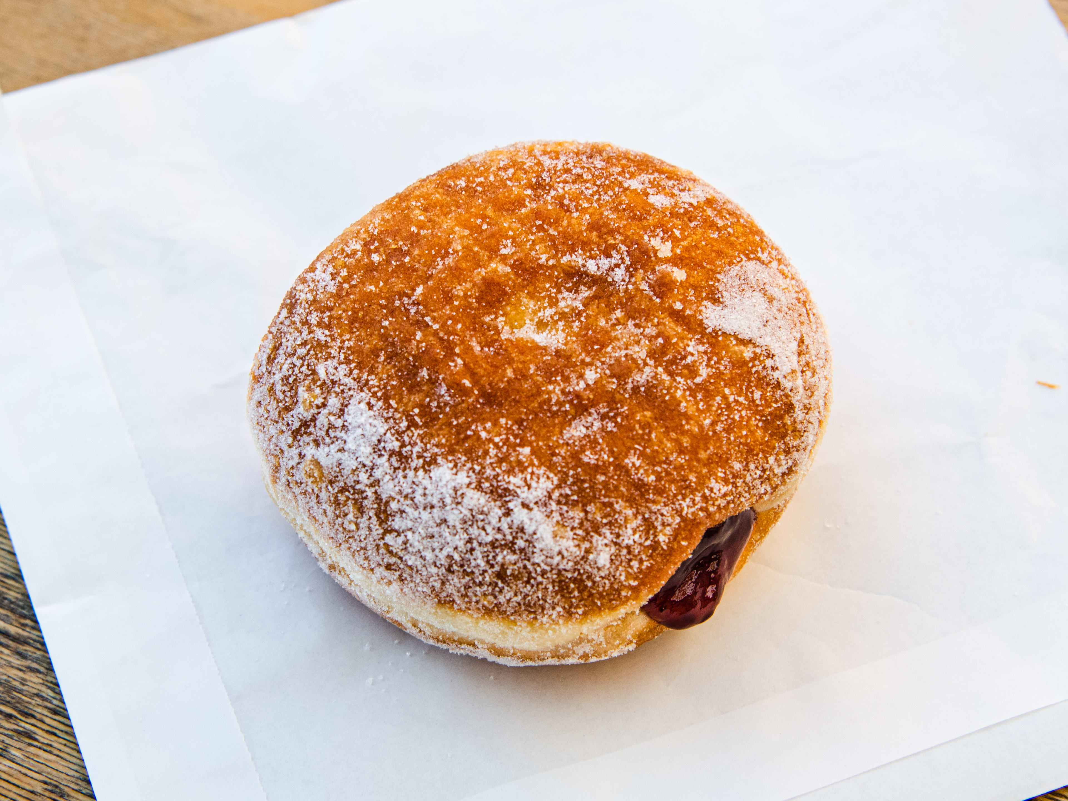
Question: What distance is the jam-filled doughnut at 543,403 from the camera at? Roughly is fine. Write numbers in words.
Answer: Seventeen centimetres

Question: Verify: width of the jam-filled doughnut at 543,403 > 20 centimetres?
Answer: No

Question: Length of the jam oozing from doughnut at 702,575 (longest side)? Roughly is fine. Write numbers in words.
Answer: Two centimetres

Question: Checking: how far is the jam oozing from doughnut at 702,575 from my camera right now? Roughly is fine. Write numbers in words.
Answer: Eighteen centimetres

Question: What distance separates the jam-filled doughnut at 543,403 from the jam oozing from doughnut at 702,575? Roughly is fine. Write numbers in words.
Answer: Four centimetres

